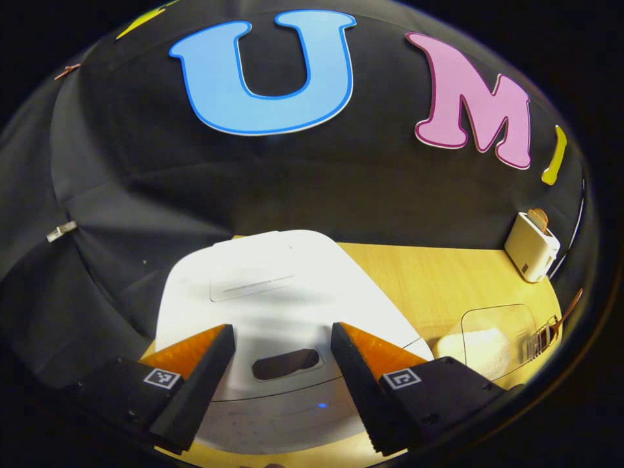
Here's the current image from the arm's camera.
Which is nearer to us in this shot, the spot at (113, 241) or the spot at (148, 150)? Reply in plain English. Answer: The spot at (148, 150), I think.
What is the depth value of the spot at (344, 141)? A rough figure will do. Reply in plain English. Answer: That's 0.34 m.
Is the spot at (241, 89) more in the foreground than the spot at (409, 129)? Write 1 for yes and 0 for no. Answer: 1
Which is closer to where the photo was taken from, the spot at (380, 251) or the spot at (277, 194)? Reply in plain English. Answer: The spot at (277, 194) is nearer.
